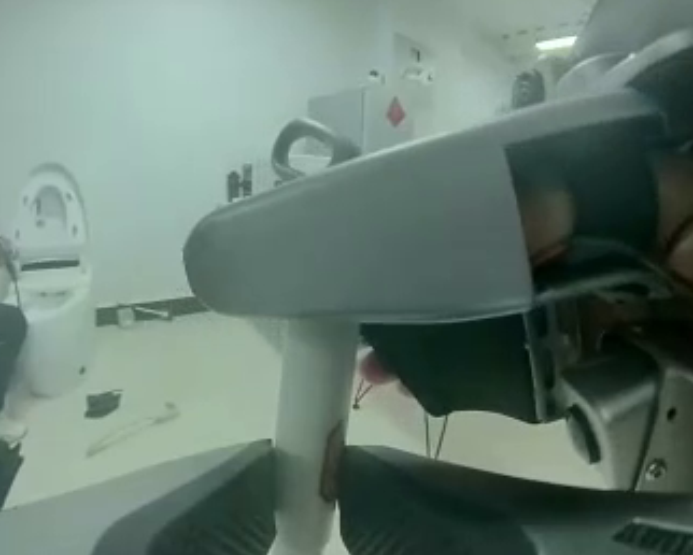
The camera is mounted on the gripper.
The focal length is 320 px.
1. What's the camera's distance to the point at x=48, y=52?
113.1 centimeters
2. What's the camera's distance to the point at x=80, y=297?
120.0 centimeters
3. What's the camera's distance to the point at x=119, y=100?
146.7 centimeters
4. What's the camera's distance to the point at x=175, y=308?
199.2 centimeters
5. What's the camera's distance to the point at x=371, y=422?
129.0 centimeters
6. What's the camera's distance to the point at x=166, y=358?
153.2 centimeters
